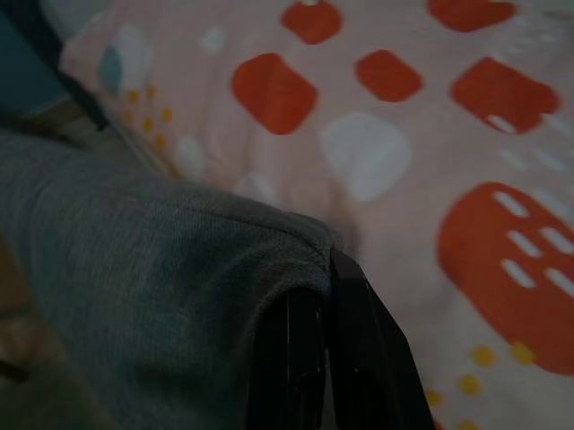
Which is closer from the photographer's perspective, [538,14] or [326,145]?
[326,145]

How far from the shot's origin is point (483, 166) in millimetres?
207

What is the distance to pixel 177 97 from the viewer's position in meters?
0.292

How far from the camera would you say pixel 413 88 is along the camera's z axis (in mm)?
239

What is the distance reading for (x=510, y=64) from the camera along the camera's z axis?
243 millimetres

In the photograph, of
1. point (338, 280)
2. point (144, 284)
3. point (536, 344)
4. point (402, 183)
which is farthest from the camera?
point (402, 183)

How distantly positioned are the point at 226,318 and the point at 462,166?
17.1 cm

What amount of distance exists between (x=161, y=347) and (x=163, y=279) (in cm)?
2.0

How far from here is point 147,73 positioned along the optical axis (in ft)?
1.038

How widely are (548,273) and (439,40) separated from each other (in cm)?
17.6

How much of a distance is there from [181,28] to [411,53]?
0.194m

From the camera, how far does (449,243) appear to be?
7.59 inches

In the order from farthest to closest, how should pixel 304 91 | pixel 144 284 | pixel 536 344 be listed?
pixel 304 91 > pixel 536 344 > pixel 144 284

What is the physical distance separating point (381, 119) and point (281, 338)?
0.626ft

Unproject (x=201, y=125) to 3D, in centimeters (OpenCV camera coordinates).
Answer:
(-6.2, -6.7, 27.3)

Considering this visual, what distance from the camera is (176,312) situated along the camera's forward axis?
0.356 feet

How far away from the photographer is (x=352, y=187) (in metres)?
0.216

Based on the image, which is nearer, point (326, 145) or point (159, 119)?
point (326, 145)

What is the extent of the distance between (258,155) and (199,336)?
161 mm

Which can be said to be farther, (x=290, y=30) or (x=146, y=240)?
(x=290, y=30)

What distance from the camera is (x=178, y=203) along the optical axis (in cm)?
12.3

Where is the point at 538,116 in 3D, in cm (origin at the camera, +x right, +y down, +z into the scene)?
(15.4, -6.0, 21.9)

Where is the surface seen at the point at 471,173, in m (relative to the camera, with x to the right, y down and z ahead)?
(0.106, -0.024, 0.206)
